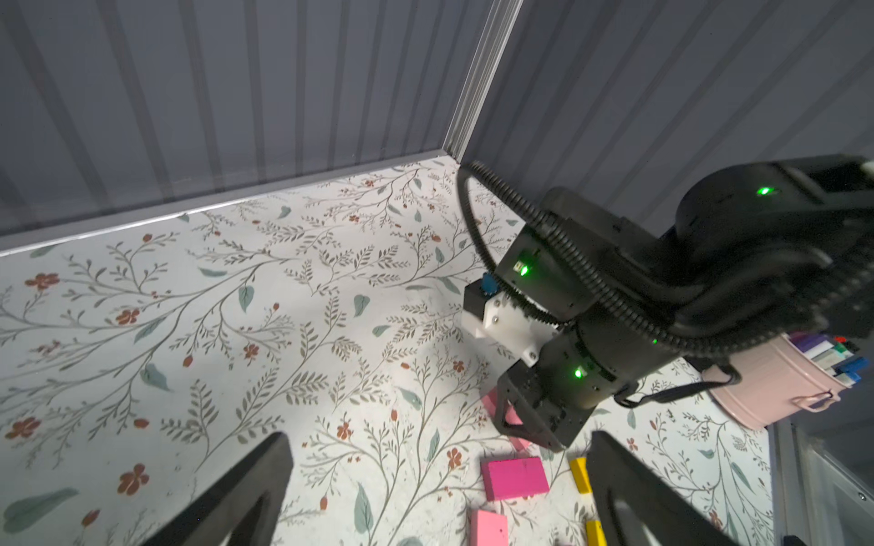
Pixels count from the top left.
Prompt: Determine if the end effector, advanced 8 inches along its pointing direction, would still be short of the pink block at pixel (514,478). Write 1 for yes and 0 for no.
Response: 0

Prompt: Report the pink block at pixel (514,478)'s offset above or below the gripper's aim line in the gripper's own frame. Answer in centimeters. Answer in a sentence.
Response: The gripper's vertical error to the pink block at pixel (514,478), expressed in its own frame, is 19.9 centimeters down.

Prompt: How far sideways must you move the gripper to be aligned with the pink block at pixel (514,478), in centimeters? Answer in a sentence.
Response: Relative to the jaws, the side-to-side position of the pink block at pixel (514,478) is 7.2 centimeters to the right.

